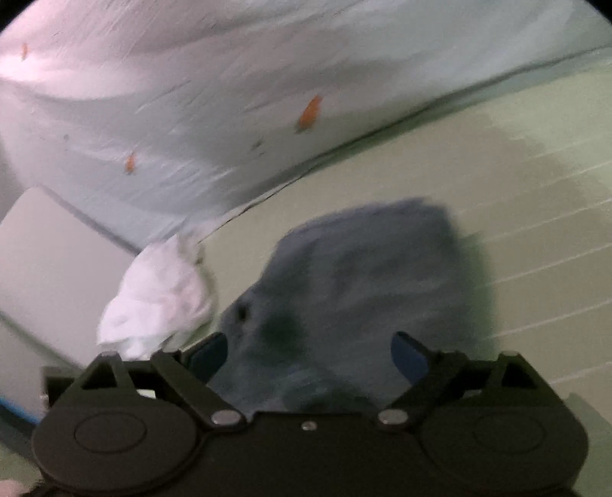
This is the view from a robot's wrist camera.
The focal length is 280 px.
Measured from the camera, the spot at 157,52 is three hundred thirty millimetres away.
Between the spot at 88,171 and the spot at 381,52, the one more in the foreground is the spot at 381,52.
Measured from the camera, the spot at 142,210 is six hundred sixty-two millimetres away.
From the viewpoint of this photo, the spot at 106,151 is five hundred six millimetres away.
The straight-line distance between the spot at 142,210 and the spot at 487,278 is seven hundred seventy-five millimetres.
The distance from the camera to the spot at 487,278 is one hundred ninety-five millimetres.
The image puts the spot at 221,291 at a depth of four hundred sixty-nine millimetres.
